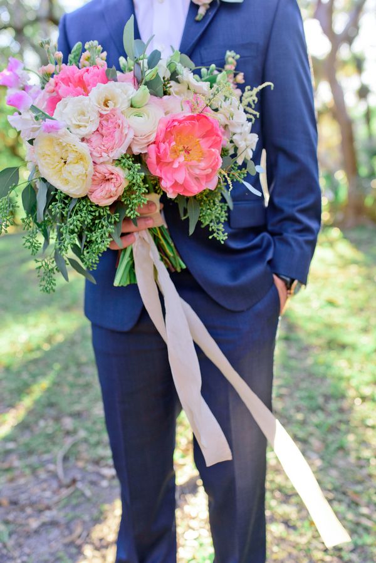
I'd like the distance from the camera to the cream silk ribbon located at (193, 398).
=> 1.25 m
